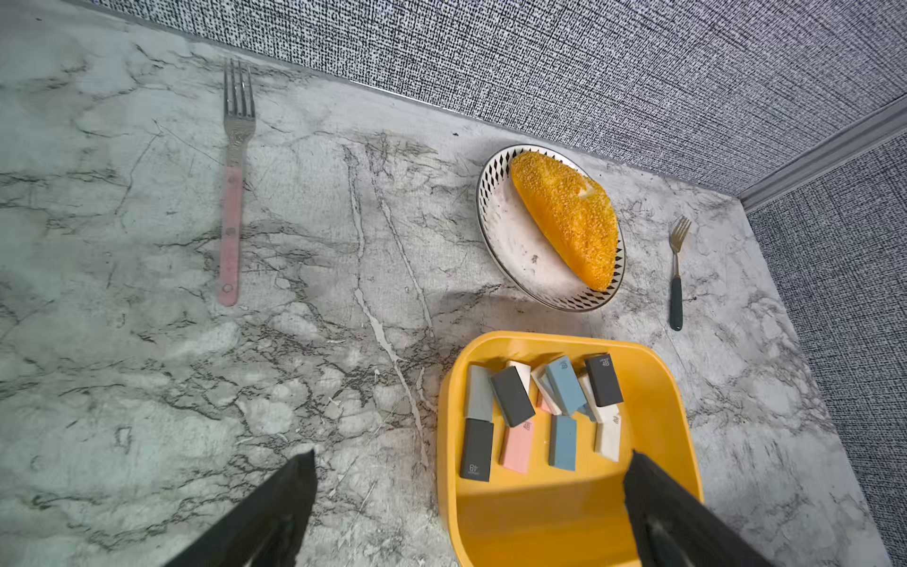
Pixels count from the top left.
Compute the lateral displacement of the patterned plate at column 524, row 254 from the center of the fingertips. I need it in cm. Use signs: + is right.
7.0
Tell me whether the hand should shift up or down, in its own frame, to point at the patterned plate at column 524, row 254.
down
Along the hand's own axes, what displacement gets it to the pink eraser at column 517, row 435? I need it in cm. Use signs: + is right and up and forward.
4.9, -15.0, 13.6
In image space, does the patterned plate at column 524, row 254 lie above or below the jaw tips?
above
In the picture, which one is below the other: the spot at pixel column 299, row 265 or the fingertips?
the fingertips
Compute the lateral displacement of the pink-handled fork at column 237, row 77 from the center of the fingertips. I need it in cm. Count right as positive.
-21.6
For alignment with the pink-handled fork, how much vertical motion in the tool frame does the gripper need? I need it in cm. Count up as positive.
12.0
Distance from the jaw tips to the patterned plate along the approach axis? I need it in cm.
27.9
